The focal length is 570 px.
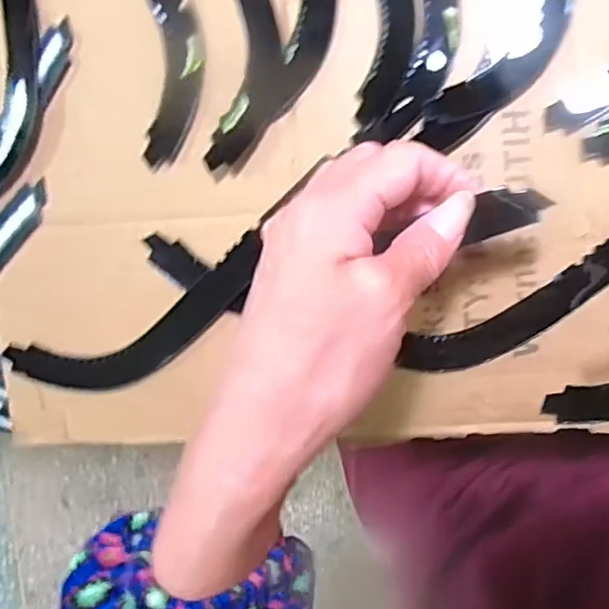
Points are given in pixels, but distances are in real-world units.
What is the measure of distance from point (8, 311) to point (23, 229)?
0.148ft

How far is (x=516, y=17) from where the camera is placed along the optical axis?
23.7cm

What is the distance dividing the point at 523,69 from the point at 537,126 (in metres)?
0.027

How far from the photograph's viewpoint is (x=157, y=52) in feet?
0.980

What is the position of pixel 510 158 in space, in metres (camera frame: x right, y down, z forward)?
(0.097, -0.069, 0.247)

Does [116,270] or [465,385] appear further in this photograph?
[116,270]

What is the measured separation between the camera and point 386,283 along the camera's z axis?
175mm

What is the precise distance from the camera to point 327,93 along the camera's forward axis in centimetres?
27.1

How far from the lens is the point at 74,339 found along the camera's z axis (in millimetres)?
341

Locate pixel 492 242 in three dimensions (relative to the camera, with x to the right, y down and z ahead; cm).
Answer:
(9.1, -3.0, 25.5)

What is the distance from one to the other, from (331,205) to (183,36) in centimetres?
16.0

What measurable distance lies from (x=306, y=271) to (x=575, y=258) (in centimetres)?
14.1

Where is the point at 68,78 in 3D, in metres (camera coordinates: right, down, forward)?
(-0.110, -0.114, 0.315)

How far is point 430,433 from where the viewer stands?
0.283 meters

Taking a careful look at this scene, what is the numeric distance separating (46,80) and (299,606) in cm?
27.3

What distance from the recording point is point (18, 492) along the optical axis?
4.876ft

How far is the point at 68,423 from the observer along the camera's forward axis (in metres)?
0.348

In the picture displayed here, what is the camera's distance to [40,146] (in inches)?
12.80

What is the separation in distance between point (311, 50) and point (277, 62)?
0.018 m
